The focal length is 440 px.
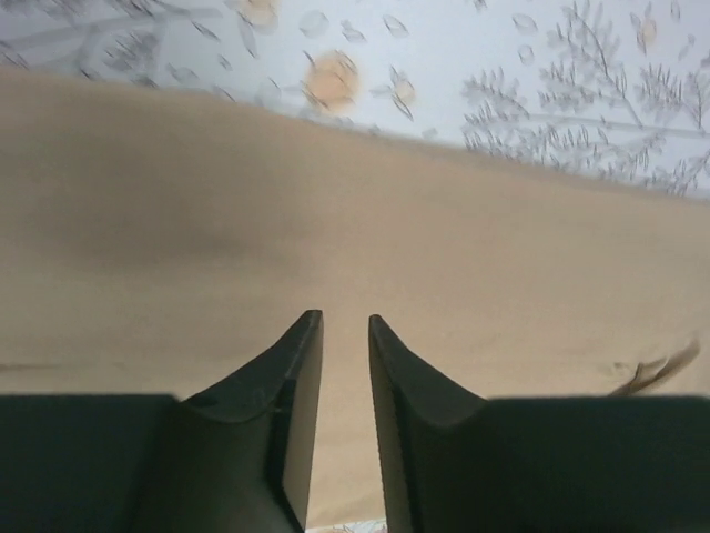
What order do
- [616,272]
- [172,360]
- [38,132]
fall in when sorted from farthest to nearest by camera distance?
[616,272] → [172,360] → [38,132]

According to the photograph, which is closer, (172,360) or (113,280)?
(113,280)

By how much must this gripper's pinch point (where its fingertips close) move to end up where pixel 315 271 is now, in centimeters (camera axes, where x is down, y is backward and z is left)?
(-1.8, -4.4, 1.2)

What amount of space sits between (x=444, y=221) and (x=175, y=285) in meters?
0.121

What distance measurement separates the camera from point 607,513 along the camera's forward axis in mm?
28

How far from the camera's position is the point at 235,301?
0.189 m

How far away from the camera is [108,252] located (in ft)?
0.545

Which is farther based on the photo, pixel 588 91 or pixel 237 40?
pixel 588 91

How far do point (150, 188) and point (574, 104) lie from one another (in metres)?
0.184

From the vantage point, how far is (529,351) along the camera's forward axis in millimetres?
252

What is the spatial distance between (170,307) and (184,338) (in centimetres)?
1.6

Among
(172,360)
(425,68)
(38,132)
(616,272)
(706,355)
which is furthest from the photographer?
(706,355)

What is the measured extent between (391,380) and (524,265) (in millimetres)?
162

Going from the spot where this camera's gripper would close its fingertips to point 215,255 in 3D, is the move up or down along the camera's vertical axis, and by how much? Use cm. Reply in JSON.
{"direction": "up", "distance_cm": 2.4}

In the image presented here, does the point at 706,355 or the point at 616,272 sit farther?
the point at 706,355

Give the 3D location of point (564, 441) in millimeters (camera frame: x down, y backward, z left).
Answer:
(12, -31, -16)

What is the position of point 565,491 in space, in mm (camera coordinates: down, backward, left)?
(15, -29, -15)

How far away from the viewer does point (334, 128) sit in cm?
17.0

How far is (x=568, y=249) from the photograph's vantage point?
0.748 ft

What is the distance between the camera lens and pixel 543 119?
0.634ft

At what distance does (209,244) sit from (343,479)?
159 millimetres

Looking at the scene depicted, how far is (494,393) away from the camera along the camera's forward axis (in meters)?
0.258

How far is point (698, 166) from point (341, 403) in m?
0.228

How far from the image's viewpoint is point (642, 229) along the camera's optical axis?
23.7cm

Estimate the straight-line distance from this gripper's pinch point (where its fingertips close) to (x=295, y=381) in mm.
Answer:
63

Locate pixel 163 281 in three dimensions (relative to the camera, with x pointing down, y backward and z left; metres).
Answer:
(0.004, -0.177, 0.074)

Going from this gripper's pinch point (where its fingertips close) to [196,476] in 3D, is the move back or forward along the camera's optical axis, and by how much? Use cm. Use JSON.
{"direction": "back", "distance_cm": 11.4}
